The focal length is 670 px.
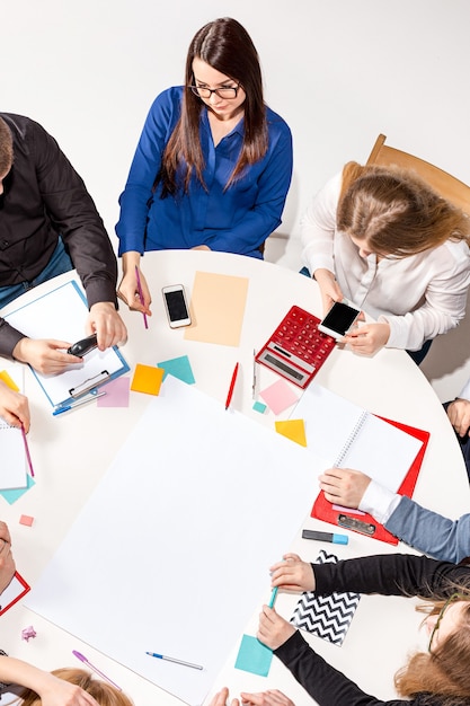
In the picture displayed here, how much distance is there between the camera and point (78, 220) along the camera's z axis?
1.77 meters

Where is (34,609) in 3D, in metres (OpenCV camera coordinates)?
(-0.40, 0.51, 1.34)

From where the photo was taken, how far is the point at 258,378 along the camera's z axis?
1.59 meters

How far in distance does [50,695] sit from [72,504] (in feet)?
1.19

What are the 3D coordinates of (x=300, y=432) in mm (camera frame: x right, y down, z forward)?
(150, 183, 1533)

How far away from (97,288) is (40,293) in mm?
156

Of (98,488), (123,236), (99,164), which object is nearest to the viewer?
(98,488)

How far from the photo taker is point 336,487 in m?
1.46

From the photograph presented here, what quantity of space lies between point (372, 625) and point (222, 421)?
0.53m

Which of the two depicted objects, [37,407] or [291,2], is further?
[291,2]

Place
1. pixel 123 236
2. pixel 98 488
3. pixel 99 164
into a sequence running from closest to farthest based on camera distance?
1. pixel 98 488
2. pixel 123 236
3. pixel 99 164

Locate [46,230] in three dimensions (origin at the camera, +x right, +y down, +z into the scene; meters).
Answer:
(-0.52, -0.34, 1.84)

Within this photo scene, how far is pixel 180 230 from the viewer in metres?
2.08

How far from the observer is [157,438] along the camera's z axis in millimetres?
1505

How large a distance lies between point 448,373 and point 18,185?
1.66m

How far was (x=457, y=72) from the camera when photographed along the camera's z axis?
302 cm

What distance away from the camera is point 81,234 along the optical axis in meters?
1.75

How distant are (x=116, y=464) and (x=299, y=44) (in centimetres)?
229

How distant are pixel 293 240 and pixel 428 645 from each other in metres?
1.73

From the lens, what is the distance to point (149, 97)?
2857 mm

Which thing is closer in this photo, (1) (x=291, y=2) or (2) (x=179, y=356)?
(2) (x=179, y=356)

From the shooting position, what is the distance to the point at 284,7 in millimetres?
3049

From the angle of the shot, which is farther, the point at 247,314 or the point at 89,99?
the point at 89,99
